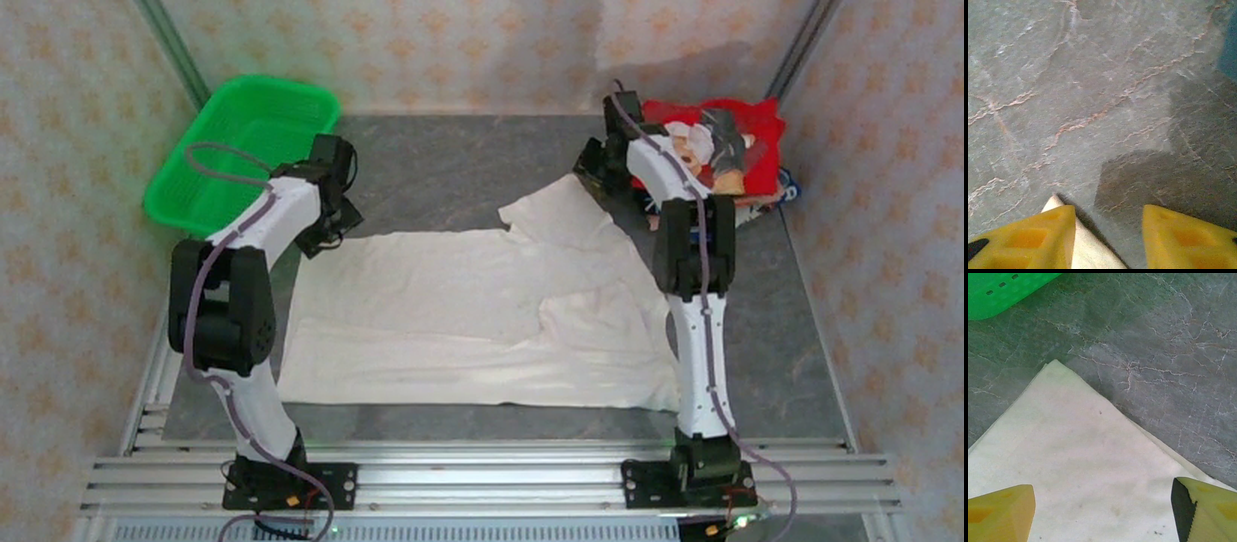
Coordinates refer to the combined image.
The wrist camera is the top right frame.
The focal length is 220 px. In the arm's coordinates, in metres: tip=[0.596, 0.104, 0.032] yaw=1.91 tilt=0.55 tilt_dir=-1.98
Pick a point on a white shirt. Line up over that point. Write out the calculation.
White shirt: pixel (1085, 251)
Spot straight below the gripper: (1115, 208)
Offset right in the picture ~ -0.016 m
Offset up in the picture ~ -0.025 m
Picture right, in the arm's axes = (cos(yaw), sin(yaw)) = (cos(1.91), sin(1.91)) = (-0.333, 0.943)
Picture up, in the arm's axes = (-sin(yaw), cos(yaw)) = (-0.943, -0.333)
Move = offset right * picture right + offset up * picture up = -0.016 * (-0.333, 0.943) + (-0.025) * (-0.943, -0.333) = (0.029, -0.007) m
Goal = tip + move = (0.596, 0.104) + (0.029, -0.007) = (0.625, 0.097) m
Distance to move = sqrt(0.029**2 + (-0.007)**2) = 0.030 m
Lined up to begin with (within 0.02 m)? 0.030 >= 0.02, so no
